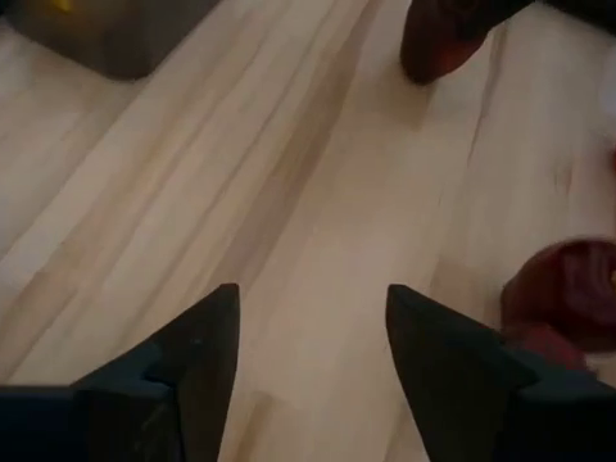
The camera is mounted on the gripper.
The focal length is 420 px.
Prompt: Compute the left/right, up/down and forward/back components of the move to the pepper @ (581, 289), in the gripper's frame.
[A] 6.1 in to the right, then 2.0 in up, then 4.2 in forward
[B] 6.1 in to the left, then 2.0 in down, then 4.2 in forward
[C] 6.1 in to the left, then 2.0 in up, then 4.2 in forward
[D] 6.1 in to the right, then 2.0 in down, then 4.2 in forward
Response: [D]

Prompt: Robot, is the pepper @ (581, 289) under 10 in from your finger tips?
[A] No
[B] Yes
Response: [B]

